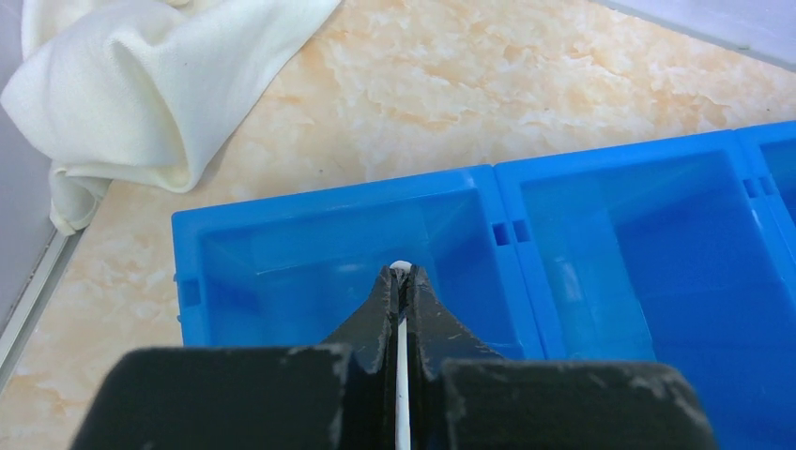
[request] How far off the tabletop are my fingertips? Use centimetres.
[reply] 14.4 cm
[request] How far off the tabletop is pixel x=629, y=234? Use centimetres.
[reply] 1.9 cm
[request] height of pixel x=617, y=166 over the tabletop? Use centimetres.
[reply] 11.0 cm
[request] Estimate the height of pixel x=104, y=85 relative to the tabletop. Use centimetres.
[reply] 8.9 cm
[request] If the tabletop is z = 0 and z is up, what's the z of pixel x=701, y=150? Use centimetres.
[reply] 11.1 cm
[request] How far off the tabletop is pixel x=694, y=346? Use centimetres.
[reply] 4.1 cm
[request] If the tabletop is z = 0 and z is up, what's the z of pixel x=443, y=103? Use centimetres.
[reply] 0.0 cm
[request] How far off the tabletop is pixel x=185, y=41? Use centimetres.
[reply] 9.8 cm
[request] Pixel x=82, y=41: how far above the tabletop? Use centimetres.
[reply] 10.1 cm
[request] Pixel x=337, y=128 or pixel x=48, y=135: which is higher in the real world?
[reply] pixel x=48, y=135
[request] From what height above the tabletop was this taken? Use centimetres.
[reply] 29.2 cm
